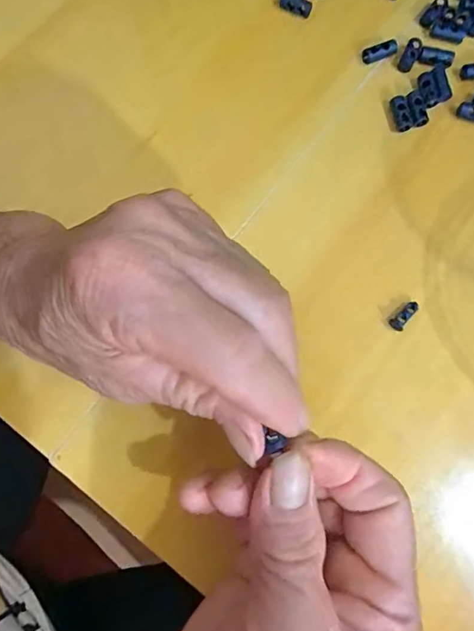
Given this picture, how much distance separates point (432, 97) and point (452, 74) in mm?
21

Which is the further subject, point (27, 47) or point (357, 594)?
point (27, 47)

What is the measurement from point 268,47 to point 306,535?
0.811ft

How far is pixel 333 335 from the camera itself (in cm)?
22.2

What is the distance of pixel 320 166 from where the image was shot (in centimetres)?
24.1

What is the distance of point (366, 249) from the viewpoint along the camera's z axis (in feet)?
0.760

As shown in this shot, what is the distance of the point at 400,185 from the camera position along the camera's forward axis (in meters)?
0.240

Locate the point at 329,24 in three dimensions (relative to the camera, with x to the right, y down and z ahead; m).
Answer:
(0.053, -0.167, 0.259)

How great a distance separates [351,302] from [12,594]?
0.789ft

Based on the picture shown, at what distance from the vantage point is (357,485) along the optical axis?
156 mm

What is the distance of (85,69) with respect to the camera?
258 mm

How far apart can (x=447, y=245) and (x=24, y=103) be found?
24.1cm

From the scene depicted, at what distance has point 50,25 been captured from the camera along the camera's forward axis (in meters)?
0.257

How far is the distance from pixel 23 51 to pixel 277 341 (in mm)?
235

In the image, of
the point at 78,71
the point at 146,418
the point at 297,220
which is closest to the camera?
the point at 146,418

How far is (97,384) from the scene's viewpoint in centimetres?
15.6

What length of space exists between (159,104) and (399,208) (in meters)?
0.144

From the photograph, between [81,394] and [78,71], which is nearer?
[81,394]

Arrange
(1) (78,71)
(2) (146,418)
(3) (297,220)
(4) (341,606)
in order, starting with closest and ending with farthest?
(4) (341,606)
(2) (146,418)
(3) (297,220)
(1) (78,71)

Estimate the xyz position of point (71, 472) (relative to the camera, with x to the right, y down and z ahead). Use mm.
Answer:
(-75, 71, 209)

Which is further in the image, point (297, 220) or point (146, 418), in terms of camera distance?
point (297, 220)

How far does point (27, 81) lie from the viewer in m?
0.255

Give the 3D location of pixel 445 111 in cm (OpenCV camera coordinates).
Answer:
(11.4, -11.1, 24.6)
